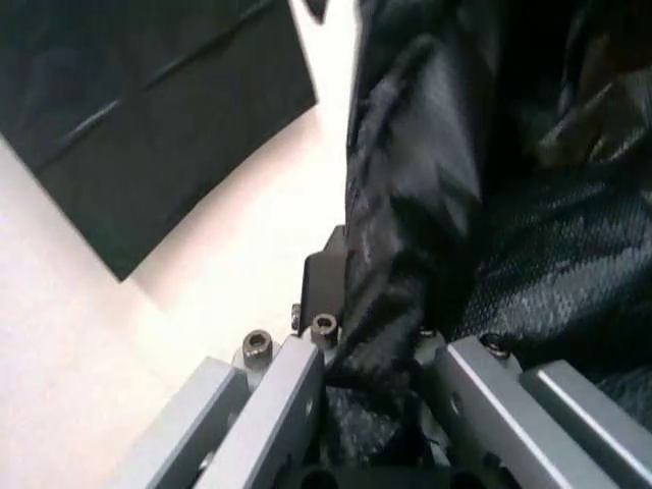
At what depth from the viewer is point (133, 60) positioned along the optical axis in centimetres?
33.3

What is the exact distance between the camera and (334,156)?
0.546 metres

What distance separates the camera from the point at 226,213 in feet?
1.530

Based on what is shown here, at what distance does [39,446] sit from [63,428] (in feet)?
0.089

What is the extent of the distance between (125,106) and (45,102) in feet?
0.212

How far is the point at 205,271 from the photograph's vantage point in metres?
0.473

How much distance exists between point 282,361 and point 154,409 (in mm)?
499

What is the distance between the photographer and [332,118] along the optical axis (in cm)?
52.2

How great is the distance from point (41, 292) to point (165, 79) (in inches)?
8.93

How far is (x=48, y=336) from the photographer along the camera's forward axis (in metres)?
0.382

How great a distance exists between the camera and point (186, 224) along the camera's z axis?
0.439 metres

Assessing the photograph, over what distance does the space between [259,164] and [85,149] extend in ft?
0.680

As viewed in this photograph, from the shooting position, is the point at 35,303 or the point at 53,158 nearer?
the point at 53,158

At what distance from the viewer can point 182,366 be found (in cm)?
49.4

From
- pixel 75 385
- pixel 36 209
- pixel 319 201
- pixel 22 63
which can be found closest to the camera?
pixel 22 63

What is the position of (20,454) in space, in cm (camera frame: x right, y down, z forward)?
(-37.0, 19.3, 40.2)

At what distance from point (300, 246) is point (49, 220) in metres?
0.328

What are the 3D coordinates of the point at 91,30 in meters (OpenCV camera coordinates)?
(-0.217, -0.150, 0.306)

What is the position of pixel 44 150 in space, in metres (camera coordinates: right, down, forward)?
(-0.263, -0.066, 0.309)

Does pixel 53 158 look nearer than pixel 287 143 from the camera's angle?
Yes

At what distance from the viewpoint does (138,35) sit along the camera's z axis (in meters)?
0.329

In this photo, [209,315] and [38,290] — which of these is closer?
[38,290]

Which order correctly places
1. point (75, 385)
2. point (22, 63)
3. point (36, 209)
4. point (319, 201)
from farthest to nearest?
point (319, 201) > point (75, 385) > point (36, 209) > point (22, 63)
